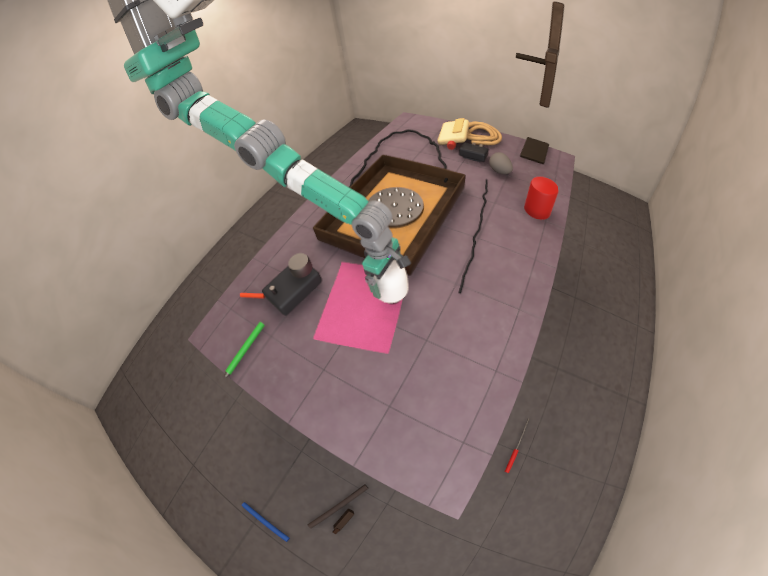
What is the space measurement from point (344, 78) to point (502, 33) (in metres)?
1.713

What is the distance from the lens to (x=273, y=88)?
6.905ft

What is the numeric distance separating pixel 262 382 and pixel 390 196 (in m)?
0.834

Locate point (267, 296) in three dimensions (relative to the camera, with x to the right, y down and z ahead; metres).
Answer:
(-0.381, 0.028, 0.965)

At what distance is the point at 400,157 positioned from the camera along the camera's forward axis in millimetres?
1409

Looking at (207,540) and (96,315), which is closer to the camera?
(207,540)

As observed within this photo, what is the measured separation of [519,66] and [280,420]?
302.3 cm

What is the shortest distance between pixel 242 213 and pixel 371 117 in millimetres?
1800

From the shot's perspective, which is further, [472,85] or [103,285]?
[472,85]

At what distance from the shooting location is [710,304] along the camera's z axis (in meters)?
0.922

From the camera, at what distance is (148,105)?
130.1cm

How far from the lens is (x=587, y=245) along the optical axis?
1.882m

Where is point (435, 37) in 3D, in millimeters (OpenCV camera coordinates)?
(443, -2153, 2029)

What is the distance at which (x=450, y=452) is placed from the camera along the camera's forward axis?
2.303 feet

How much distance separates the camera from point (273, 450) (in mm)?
1386

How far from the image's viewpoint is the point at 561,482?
1129 millimetres

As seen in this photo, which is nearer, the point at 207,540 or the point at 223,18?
the point at 207,540

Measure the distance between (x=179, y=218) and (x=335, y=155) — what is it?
1559mm

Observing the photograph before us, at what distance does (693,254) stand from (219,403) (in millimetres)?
2966

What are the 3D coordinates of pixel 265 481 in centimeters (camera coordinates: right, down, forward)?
(-60.7, 99.1, 129.3)

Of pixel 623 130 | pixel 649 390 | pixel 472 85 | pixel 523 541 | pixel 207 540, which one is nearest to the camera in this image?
pixel 523 541

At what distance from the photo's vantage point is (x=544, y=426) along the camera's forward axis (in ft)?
4.282

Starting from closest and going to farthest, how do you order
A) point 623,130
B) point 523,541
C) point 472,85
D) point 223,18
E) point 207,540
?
point 523,541
point 207,540
point 223,18
point 623,130
point 472,85
